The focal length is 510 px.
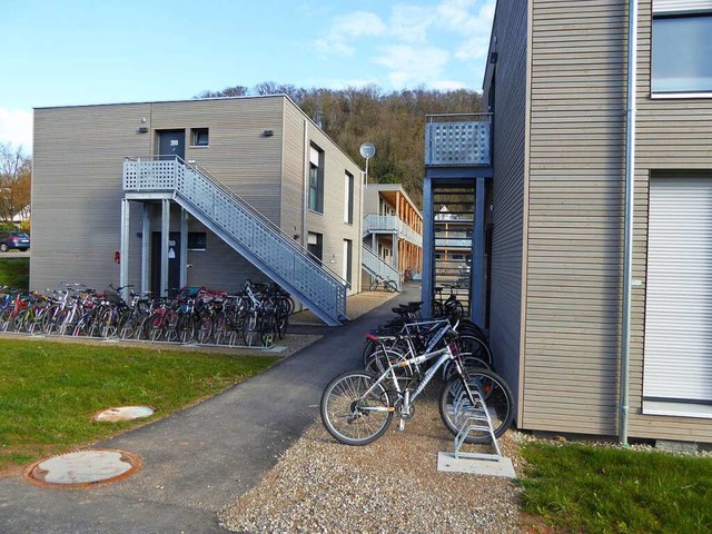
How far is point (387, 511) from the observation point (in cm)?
359

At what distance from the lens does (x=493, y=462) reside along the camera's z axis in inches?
175

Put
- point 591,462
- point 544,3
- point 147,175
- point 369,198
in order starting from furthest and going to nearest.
1. point 369,198
2. point 147,175
3. point 544,3
4. point 591,462

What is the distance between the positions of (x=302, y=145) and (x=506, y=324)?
11.8 m

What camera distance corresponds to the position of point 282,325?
1134 centimetres

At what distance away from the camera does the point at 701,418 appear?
4871 millimetres

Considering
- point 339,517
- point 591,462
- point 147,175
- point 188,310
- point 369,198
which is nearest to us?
point 339,517

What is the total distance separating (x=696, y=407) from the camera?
5.04 m

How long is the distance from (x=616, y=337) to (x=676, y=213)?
1401 mm

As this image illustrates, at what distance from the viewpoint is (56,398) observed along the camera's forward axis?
6.04 m

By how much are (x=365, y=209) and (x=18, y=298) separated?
2321cm

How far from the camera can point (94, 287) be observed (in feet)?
53.1

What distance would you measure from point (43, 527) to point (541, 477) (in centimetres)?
360

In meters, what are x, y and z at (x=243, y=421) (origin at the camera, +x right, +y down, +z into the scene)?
(-1.24, 1.69, 5.62)

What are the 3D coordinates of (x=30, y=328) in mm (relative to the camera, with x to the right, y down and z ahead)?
(-7111, 1349, 11219)

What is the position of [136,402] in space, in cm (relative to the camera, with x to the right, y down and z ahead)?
(-266, 163, 621)

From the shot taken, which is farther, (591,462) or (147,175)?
(147,175)

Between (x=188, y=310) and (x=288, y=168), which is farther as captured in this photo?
(x=288, y=168)

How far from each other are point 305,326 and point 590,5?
9.78 metres

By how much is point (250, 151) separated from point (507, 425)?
12.3 metres

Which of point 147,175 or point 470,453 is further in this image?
point 147,175

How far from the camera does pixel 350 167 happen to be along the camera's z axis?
78.8 feet

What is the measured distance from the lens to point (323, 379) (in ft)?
24.9
